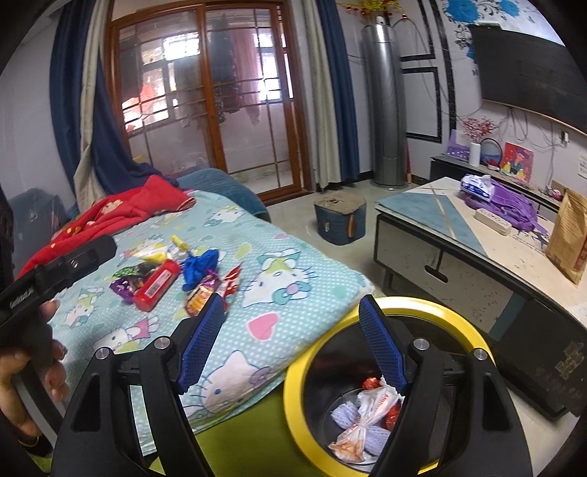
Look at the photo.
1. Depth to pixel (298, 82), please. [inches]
I'd estimate 69.6 inches.
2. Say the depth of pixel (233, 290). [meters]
About 0.271 meters from the camera.
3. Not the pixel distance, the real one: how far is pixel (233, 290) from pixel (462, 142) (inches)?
About 88.1 inches, straight-line.
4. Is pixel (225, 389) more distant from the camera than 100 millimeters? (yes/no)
Yes
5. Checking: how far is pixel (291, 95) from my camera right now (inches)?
Its depth is about 74.3 inches.
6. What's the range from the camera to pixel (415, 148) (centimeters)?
Depth: 202.0 centimeters.
